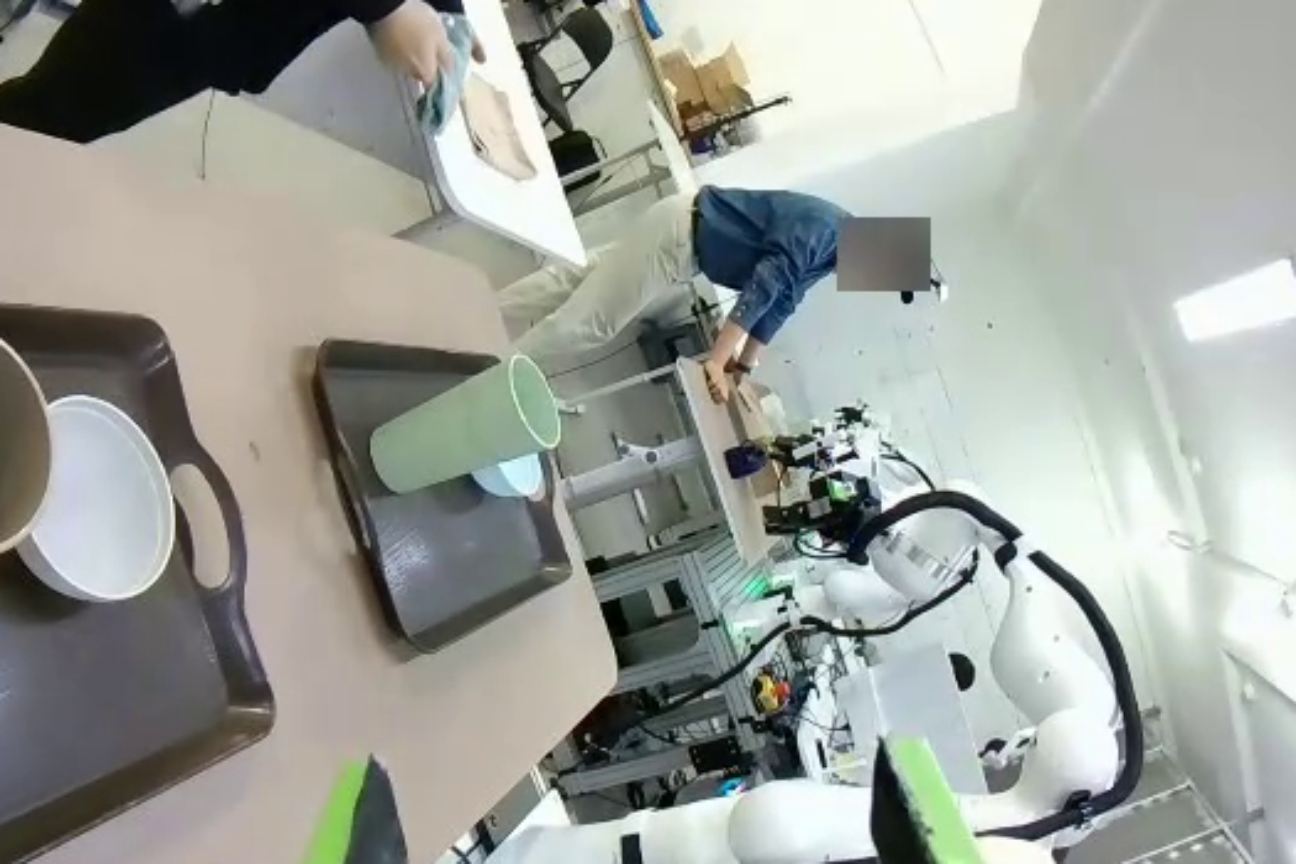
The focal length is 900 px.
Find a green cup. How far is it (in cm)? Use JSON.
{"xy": [490, 418], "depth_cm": 72.8}
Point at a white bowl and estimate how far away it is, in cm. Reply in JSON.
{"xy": [99, 541], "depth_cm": 42.9}
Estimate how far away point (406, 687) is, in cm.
72.0
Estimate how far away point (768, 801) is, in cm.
95.2
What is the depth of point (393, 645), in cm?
72.5
